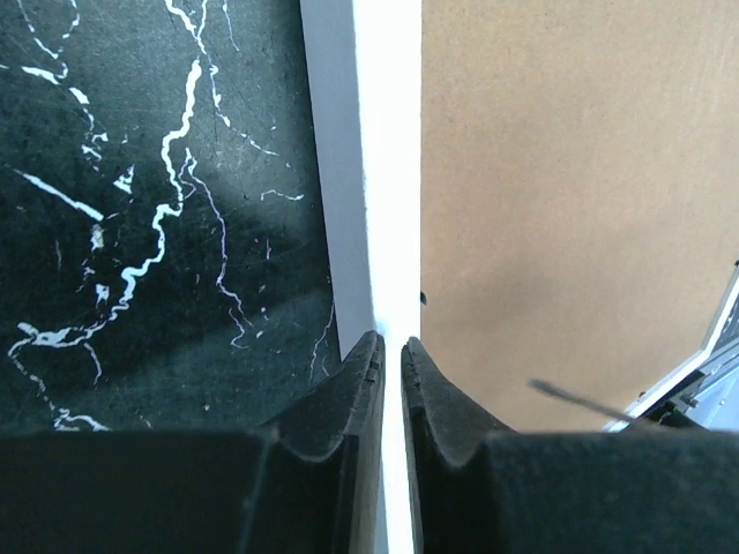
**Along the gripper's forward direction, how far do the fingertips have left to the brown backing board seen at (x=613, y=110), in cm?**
8.9

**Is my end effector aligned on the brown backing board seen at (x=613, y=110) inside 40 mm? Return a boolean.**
false

